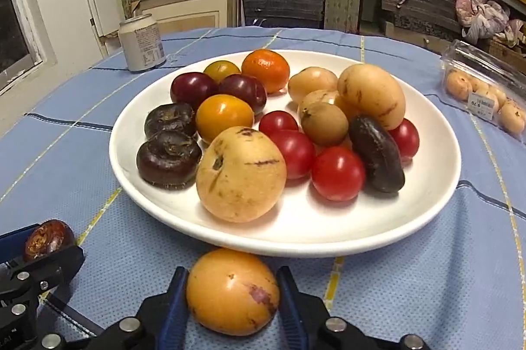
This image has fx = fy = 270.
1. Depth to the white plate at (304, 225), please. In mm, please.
138
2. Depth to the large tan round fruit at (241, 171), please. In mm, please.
115
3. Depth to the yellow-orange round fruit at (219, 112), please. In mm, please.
164
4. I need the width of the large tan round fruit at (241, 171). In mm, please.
42
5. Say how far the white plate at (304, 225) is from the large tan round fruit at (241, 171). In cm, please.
4.8
